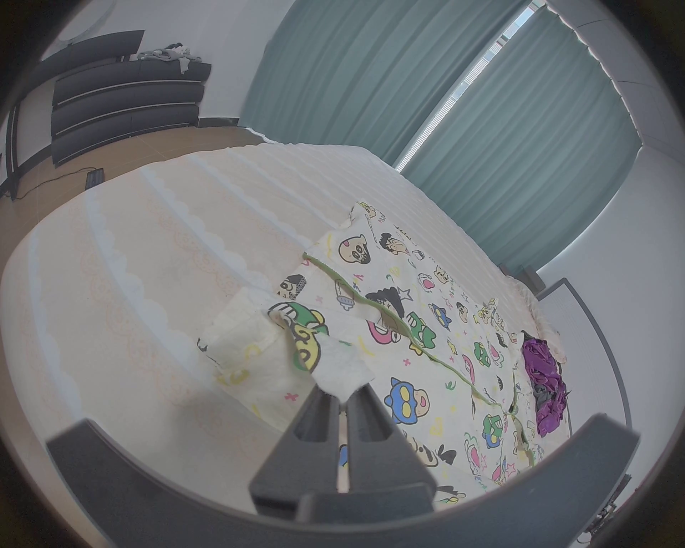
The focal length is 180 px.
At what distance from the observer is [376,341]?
153mm

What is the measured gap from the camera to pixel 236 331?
0.099 metres

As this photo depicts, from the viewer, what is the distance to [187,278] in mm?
113

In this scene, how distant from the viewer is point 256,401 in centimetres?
8.9

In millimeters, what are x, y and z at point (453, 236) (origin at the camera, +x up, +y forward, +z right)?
(175, 762, 516)

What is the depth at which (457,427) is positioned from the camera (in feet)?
0.457

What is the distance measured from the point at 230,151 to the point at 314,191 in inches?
6.77

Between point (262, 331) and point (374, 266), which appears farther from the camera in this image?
point (374, 266)

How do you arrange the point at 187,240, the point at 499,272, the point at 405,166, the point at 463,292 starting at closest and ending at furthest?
the point at 187,240
the point at 463,292
the point at 499,272
the point at 405,166

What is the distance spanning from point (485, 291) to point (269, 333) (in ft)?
2.206

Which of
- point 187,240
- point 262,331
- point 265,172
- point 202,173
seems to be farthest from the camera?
point 265,172

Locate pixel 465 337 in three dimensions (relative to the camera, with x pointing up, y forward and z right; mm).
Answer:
(-104, 261, 203)

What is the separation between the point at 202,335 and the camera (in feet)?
0.314

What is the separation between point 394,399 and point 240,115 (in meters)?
2.487

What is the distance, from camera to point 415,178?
134.2 cm

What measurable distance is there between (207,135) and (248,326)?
1954 millimetres

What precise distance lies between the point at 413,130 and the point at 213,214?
158.7cm

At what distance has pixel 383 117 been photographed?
1.159m

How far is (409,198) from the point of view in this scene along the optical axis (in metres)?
0.698

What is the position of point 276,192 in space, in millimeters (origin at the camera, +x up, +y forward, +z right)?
(118, 244, -94)

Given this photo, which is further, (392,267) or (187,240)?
(392,267)

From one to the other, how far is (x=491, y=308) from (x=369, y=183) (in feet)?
1.599

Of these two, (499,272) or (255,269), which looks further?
(499,272)
